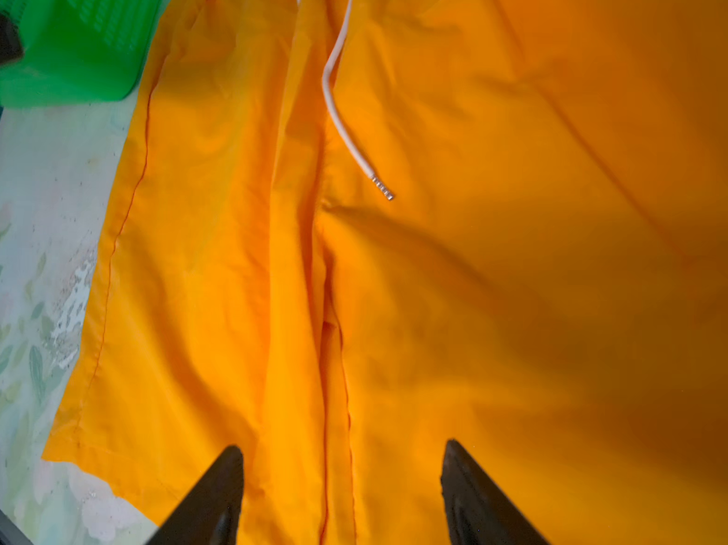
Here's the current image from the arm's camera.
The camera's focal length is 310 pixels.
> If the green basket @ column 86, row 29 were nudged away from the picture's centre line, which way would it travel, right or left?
Left
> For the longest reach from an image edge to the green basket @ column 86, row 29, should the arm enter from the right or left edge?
Right
